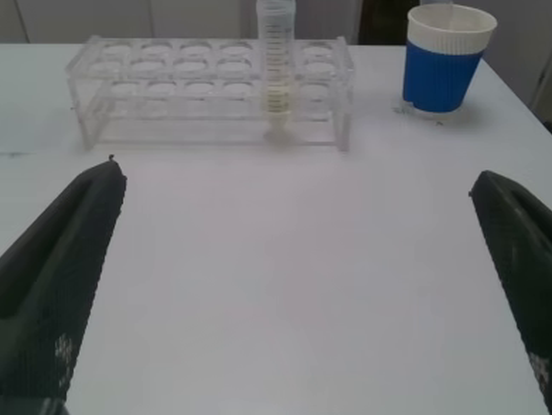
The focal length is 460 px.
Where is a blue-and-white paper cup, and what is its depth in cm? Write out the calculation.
Position in the image: (435, 99)
Endpoints: (445, 117), (453, 4)
Size in the image = sqrt((453 - 445)^2 + (117 - 4)^2) = 113 px
Actual size: about 10.6 cm
Distance = focal length * actual size / size in the image = 460 * 10.6 / 113 = 43.2 cm
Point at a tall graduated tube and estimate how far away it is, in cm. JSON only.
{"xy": [273, 4], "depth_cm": 36.0}
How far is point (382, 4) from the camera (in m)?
2.793
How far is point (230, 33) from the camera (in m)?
1.128
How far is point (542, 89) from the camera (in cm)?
154.0
